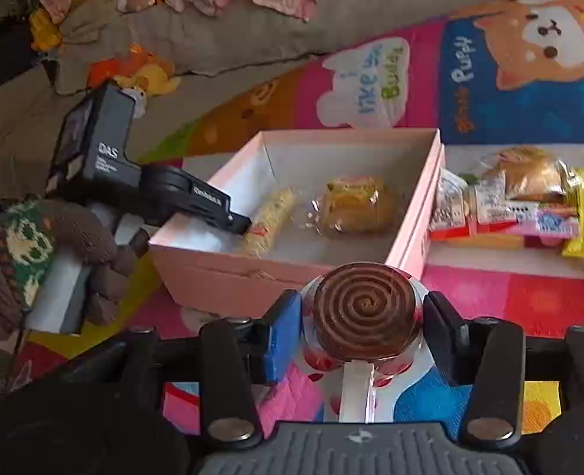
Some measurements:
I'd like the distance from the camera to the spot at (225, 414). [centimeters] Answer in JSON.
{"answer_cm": 6.5}

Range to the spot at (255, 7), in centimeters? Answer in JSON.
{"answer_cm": 122.9}

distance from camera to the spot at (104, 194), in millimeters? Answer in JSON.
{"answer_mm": 301}

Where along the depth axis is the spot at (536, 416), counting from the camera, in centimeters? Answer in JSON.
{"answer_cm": 21.4}

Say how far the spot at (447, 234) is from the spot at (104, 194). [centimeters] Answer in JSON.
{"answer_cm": 26.4}

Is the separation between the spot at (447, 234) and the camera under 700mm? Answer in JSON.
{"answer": true}

